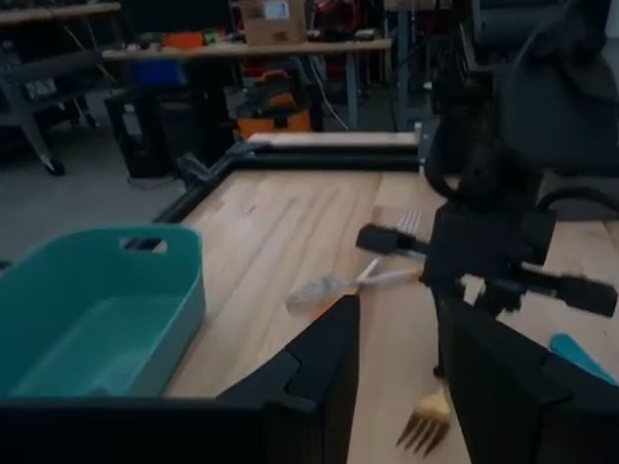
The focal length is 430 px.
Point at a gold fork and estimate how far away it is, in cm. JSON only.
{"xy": [425, 429], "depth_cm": 28.7}
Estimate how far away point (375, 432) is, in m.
0.287
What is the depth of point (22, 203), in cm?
264.9
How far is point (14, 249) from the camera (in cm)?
218.3
